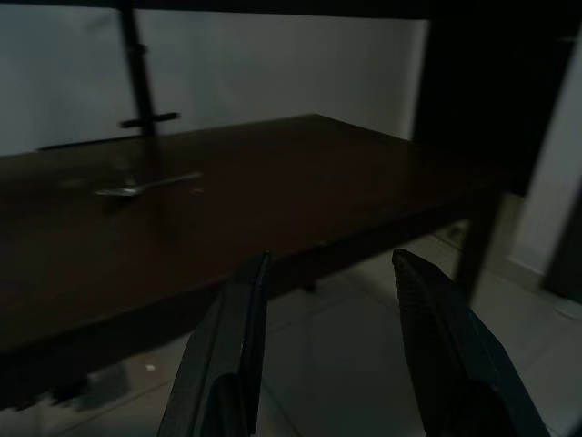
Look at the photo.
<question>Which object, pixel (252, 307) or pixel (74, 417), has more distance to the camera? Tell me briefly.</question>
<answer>Pixel (74, 417) is more distant.</answer>
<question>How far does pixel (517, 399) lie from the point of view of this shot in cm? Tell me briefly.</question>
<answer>The camera is 6.3 centimeters from pixel (517, 399).</answer>
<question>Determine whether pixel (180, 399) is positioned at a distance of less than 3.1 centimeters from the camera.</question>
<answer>no</answer>
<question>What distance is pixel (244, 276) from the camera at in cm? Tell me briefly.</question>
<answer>9.0 centimeters.</answer>
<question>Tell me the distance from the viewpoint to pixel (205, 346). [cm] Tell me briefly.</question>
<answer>The camera is 6.9 centimeters from pixel (205, 346).</answer>
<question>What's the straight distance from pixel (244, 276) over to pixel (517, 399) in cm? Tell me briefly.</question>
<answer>Around 5.9 centimeters, point to point.</answer>
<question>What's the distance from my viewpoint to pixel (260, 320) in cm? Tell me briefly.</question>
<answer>I'd say 8.2 centimeters.</answer>
